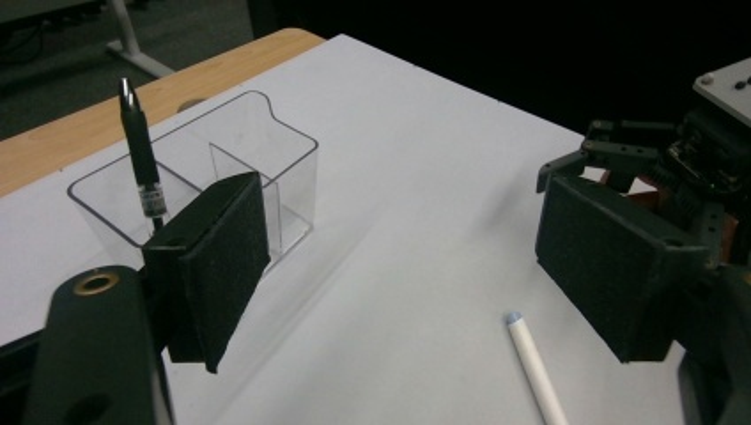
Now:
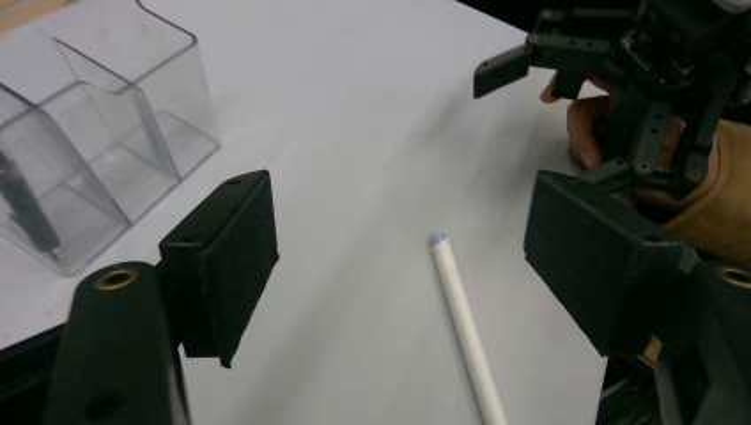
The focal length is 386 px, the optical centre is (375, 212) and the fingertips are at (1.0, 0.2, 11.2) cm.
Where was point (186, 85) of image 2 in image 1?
[302, 179]
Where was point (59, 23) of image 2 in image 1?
[208, 128]
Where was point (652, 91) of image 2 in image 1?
[704, 193]
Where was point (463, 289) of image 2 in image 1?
[542, 367]
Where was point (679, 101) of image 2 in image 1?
[729, 203]
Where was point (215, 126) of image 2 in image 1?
[313, 211]
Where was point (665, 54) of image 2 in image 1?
[712, 163]
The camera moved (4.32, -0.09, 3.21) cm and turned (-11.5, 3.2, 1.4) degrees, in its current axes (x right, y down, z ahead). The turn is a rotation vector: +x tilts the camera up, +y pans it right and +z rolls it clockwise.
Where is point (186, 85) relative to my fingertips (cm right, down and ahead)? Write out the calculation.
Match in image 1: (302, 179)
Lens distortion: small
Corrected for the turn = (302, 179) rotated by (11.5, -3.2, -1.4) degrees = (274, 100)
Shift in x = 274 - 186 = 88 px
Pixels from centre = 274 - 375 = -101 px
Depth = (focal length * move right - pixels from centre * move ahead) / shift = (386 * 4.32 - (-101) * 3.21) / 88 = (1667.52 - (-324.21)) / 88 = 1991.73 / 88 = 22.6 cm
Right of the camera = (x - centre x) * depth / focal length = (186 - 375) * 22.6 / 386 = -11.1 cm
Down from the camera = (y - centre y) * depth / focal length = (85 - 212) * 22.6 / 386 = -7.4 cm
From the fingertips = (right, down, depth) - fingertips = (-11.1, -7.4, 22.6) - (1.0, 0.2, 11.2) = (-12.1, -7.6, 11.4) cm
Would closing now pinch that exact spot? no
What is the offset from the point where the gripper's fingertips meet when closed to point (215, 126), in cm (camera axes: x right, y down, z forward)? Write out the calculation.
Match in image 1: (313, 211)
Lens distortion: small
Corrected for the turn = (313, 211) rotated by (11.5, -3.2, -1.4) degrees = (288, 134)
Shift in x = 288 - 215 = 73 px
Pixels from centre = 288 - 375 = -87 px
Depth = (focal length * move right - pixels from centre * move ahead) / shift = (386 * 4.32 - (-87) * 3.21) / 73 = (1667.52 - (-279.27)) / 73 = 1946.79 / 73 = 26.7 cm
Right of the camera = (x - centre x) * depth / focal length = (215 - 375) * 26.7 / 386 = -11.1 cm
Down from the camera = (y - centre y) * depth / focal length = (126 - 212) * 26.7 / 386 = -5.9 cm
From the fingertips = (right, down, depth) - fingertips = (-11.1, -5.9, 26.7) - (1.0, 0.2, 11.2) = (-12.1, -6.1, 15.5) cm
Would closing now pinch that exact spot? no
